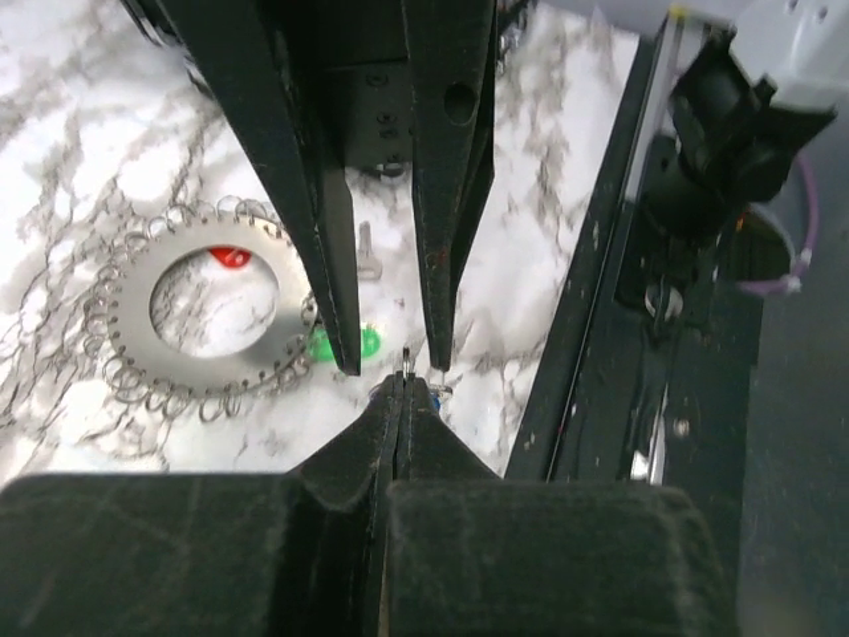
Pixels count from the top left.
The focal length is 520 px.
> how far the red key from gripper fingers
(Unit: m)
0.274
